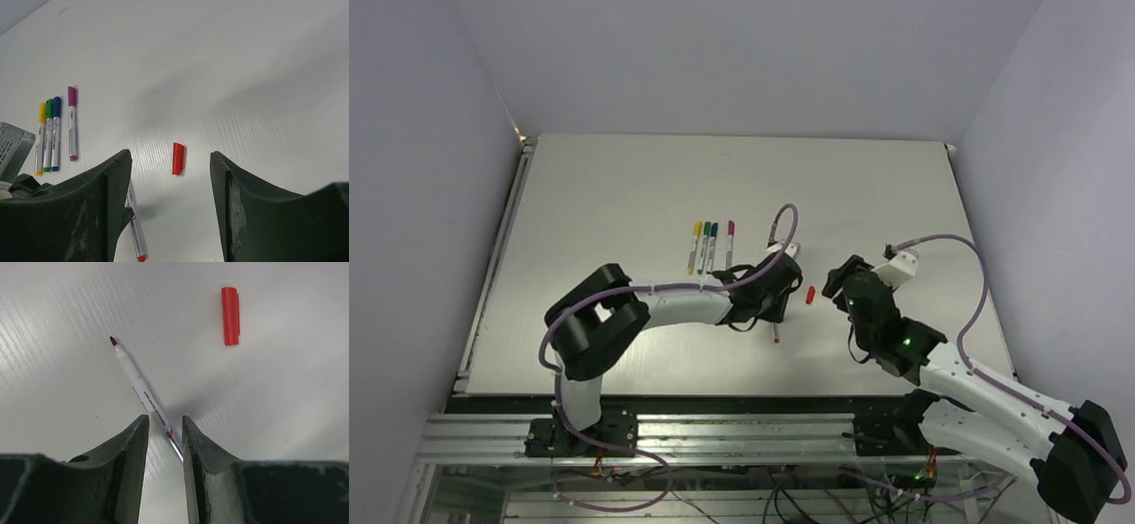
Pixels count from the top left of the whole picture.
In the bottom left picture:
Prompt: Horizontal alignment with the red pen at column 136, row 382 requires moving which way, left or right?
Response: left

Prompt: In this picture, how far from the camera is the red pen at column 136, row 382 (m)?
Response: 0.163

